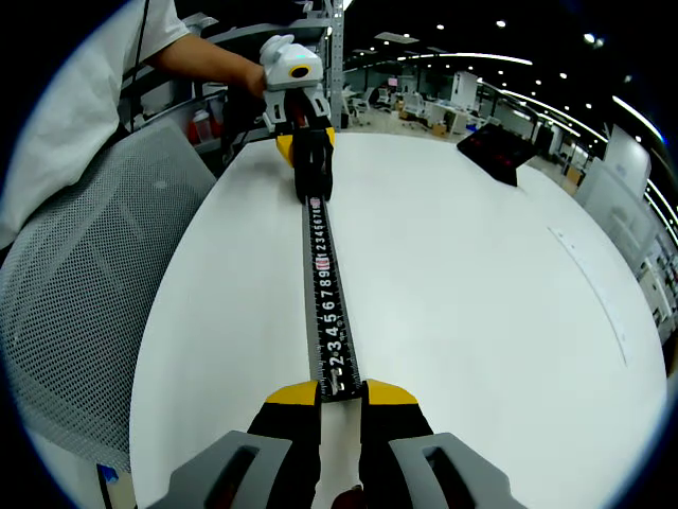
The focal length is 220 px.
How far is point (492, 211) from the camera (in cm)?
27.4
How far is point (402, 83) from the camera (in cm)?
404.3
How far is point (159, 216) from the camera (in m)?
0.226
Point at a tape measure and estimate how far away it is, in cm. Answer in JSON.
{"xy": [331, 341], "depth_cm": 13.7}
